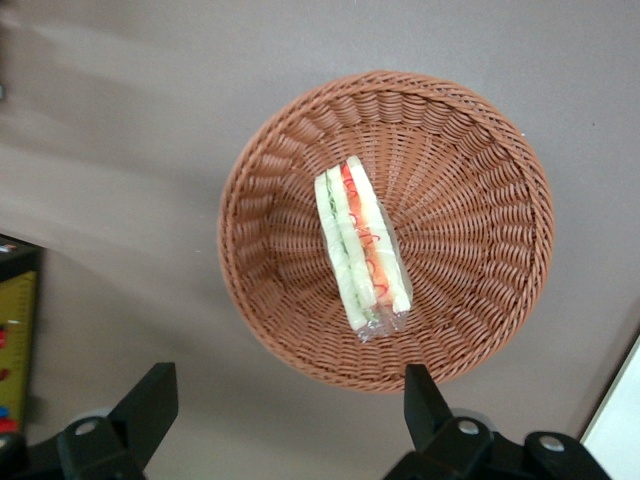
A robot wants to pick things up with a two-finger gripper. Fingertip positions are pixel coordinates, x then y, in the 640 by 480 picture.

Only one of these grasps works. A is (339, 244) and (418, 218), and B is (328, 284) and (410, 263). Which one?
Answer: B

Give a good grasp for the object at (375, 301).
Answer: [[320, 277], [411, 249]]

